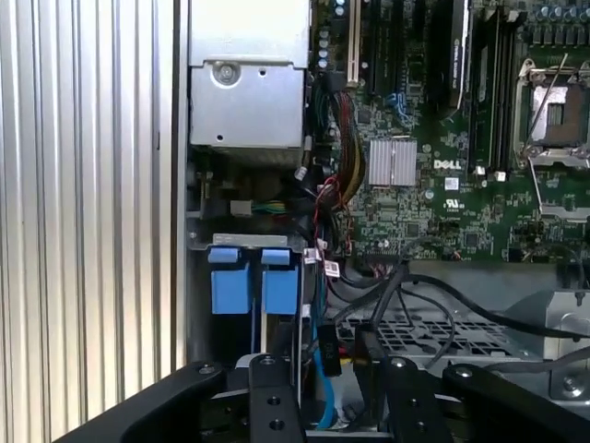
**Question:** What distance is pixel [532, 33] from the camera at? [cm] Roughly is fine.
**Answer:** around 34 centimeters

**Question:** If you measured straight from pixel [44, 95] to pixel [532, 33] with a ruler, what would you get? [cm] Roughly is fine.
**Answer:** around 48 centimeters

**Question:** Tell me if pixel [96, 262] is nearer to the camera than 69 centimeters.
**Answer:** yes

